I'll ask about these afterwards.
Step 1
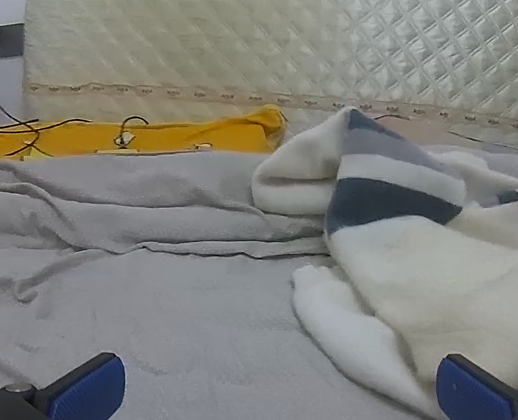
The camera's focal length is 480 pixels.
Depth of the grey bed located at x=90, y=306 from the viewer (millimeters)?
~440 mm
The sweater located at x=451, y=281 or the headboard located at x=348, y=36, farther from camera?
the headboard
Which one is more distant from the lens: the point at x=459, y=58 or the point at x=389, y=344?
the point at x=459, y=58
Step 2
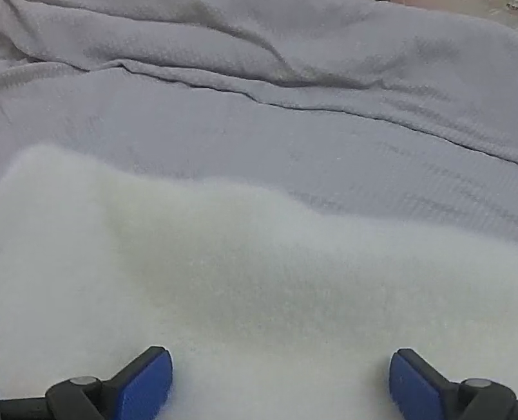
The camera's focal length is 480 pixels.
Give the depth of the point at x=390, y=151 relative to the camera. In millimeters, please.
~439 mm
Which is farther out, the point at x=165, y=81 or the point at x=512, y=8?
the point at x=512, y=8
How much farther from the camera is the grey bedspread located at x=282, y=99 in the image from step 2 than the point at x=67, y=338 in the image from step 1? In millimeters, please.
89 mm
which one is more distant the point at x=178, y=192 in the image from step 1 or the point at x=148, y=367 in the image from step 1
the point at x=178, y=192 in the image from step 1
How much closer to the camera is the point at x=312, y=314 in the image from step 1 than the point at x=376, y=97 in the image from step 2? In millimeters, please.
99 mm
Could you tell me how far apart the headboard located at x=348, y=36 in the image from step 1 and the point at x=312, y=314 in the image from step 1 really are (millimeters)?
~635 mm
